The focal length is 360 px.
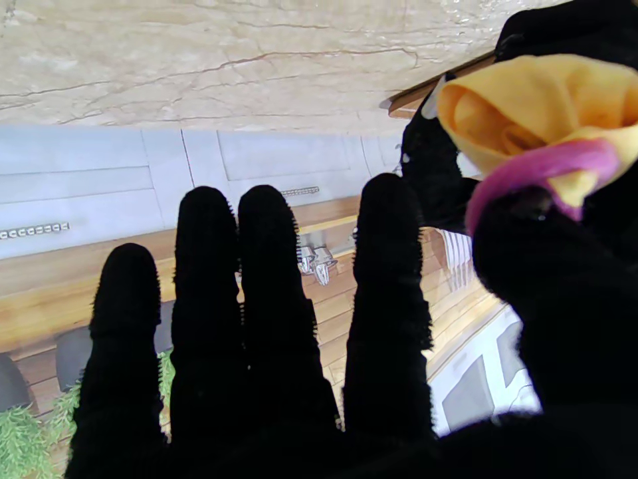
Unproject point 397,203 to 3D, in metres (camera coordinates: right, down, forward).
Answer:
(0.021, -0.010, 0.101)

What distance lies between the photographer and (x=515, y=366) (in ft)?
3.183

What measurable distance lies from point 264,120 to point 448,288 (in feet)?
1.689

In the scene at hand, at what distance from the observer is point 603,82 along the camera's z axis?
0.095 meters

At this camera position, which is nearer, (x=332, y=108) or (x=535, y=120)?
(x=535, y=120)

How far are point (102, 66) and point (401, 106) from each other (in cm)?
35.1

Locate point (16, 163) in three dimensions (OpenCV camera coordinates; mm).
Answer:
(-280, -71, 306)

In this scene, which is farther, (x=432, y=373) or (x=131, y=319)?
(x=432, y=373)

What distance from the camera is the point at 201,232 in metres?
0.100

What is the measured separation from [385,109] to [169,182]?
0.308 meters

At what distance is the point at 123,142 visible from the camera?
37.7 centimetres

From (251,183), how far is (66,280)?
0.253 m

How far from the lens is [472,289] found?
2.731ft

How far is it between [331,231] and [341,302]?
0.109 metres

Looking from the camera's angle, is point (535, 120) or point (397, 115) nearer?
point (535, 120)

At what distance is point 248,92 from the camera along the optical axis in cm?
34.4

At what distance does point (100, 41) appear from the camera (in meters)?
0.211

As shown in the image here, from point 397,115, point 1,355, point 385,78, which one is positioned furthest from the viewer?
point 397,115

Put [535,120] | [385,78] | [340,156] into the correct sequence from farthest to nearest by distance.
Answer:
1. [340,156]
2. [385,78]
3. [535,120]

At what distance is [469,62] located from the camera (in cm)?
39.9

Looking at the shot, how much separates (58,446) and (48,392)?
0.048 meters

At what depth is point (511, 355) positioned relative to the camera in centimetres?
95.8

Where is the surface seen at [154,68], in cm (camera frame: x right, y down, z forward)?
(-12.3, -12.8, 25.9)
